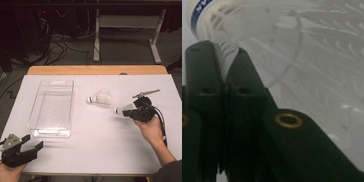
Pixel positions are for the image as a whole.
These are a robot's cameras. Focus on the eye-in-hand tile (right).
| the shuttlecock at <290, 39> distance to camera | 12.1 centimetres. |
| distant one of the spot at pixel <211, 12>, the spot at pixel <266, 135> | The spot at pixel <211, 12>. |
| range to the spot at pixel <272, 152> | 7.1 centimetres. |
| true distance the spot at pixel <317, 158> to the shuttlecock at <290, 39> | 6.3 centimetres. |
